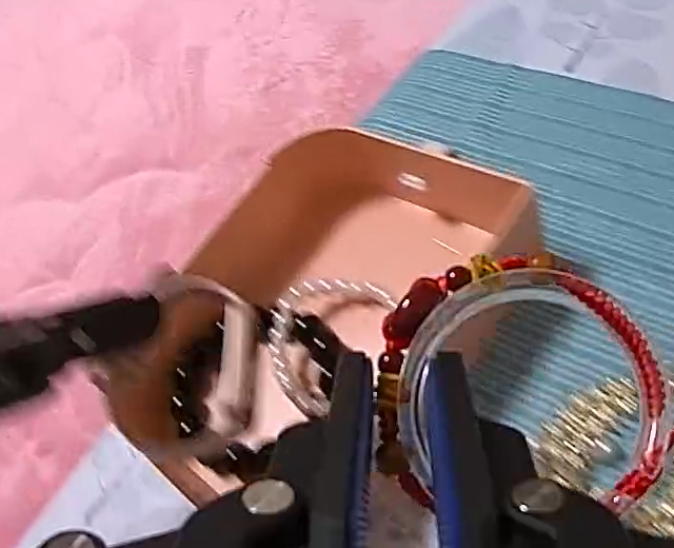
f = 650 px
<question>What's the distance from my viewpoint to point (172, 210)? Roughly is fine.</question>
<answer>Approximately 617 mm.</answer>
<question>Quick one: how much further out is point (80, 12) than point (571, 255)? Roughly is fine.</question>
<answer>Approximately 757 mm.</answer>
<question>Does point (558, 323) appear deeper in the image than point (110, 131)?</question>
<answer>Nope.</answer>
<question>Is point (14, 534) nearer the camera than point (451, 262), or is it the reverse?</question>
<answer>Point (451, 262).</answer>
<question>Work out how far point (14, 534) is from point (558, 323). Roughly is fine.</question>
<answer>Approximately 481 mm.</answer>
